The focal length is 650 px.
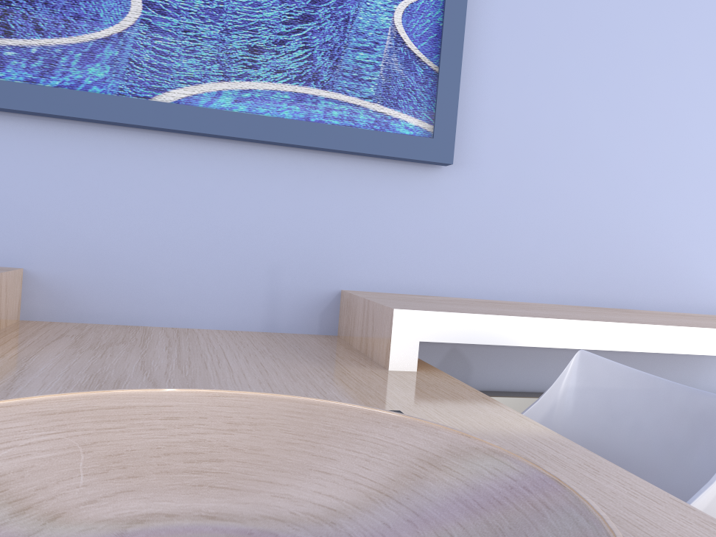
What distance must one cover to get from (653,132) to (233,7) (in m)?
1.26

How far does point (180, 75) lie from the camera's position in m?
1.53

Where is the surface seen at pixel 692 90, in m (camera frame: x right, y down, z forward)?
(1.01, -0.54, 1.97)

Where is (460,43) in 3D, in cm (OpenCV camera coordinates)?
(27, -59, 170)

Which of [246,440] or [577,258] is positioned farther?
[577,258]

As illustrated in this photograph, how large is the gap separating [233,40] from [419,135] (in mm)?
512

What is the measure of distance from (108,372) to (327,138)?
0.82m

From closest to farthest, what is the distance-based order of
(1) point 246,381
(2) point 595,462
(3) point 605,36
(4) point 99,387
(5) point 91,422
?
(5) point 91,422
(2) point 595,462
(4) point 99,387
(1) point 246,381
(3) point 605,36

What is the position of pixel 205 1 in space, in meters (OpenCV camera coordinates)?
(-0.36, -0.63, 1.54)

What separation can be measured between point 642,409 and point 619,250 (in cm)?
88

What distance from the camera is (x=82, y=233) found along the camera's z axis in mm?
1560

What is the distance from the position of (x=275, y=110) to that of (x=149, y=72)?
30 cm

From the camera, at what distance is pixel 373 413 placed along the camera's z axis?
2.01 feet

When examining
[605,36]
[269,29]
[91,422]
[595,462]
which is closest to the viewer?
[91,422]

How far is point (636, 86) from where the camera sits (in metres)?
1.92

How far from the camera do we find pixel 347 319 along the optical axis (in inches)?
64.5

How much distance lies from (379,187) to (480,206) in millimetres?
296

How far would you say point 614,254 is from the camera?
193 centimetres

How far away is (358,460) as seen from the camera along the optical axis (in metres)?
0.56

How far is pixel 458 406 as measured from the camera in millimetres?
1026

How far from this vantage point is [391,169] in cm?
174

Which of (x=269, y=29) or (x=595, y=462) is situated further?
(x=269, y=29)

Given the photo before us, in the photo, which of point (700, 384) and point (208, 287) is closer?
point (208, 287)
